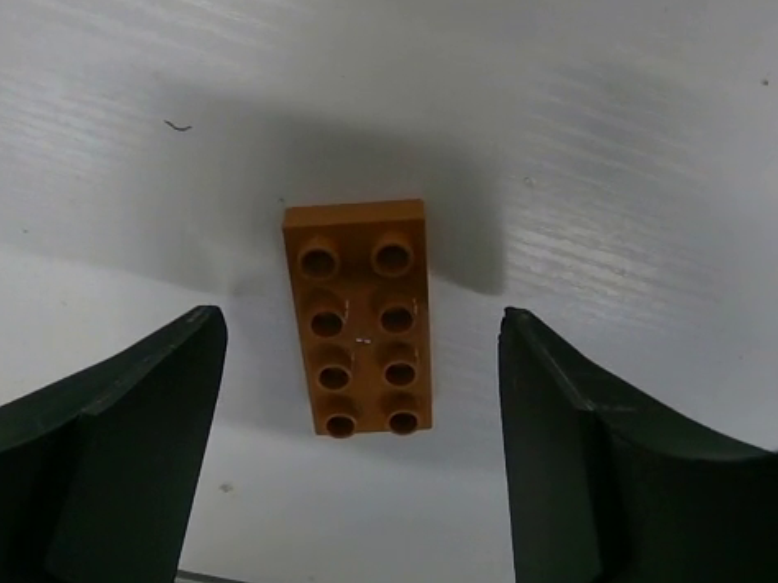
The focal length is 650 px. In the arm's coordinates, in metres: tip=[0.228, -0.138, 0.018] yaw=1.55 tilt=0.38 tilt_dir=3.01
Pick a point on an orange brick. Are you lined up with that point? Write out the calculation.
Orange brick: pixel (358, 339)
Spot straight below the gripper: (344, 322)
Offset right in the picture: about 0.003 m
Offset up in the picture: about -0.006 m
Picture right, in the arm's axes = (cos(yaw), sin(yaw)) = (cos(1.55), sin(1.55)) = (0.021, 1.000)
Picture up, in the arm's axes = (-sin(yaw), cos(yaw)) = (-1.000, 0.021)
Move = offset right * picture right + offset up * picture up = 0.003 * (0.021, 1.000) + (-0.006) * (-1.000, 0.021) = (0.006, 0.003) m
Target = tip + move = (0.228, -0.138) + (0.006, 0.003) = (0.234, -0.135) m
Distance to move = sqrt(0.006^2 + 0.003^2) = 0.007 m
Lined up (within 0.02 m)? 0.007 < 0.02, so yes
